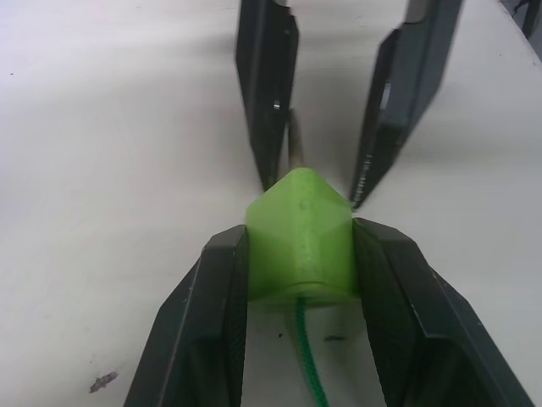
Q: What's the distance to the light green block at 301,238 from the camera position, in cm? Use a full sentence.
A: The light green block at 301,238 is at a depth of 7.7 centimetres.
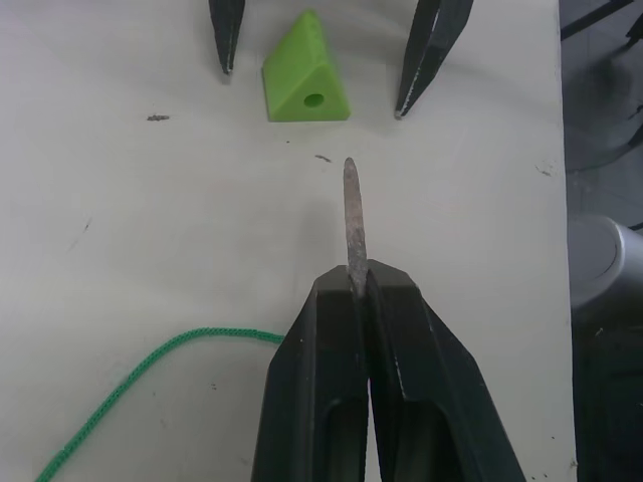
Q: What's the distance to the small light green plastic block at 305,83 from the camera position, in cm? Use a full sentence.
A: The small light green plastic block at 305,83 is at a depth of 13.7 centimetres.
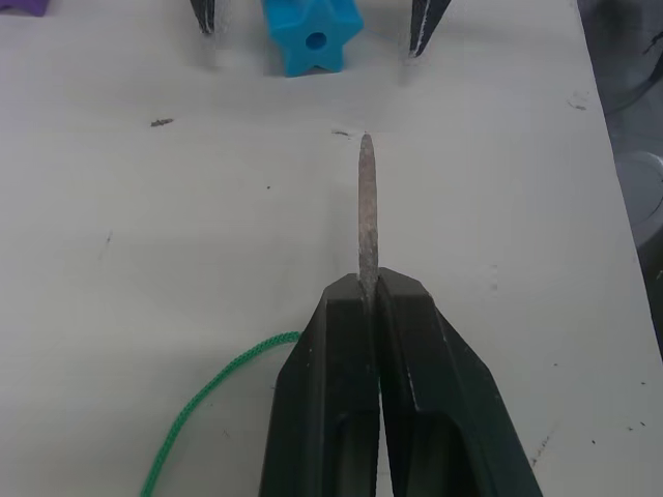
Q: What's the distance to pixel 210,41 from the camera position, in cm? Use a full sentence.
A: Pixel 210,41 is at a depth of 15.5 centimetres.
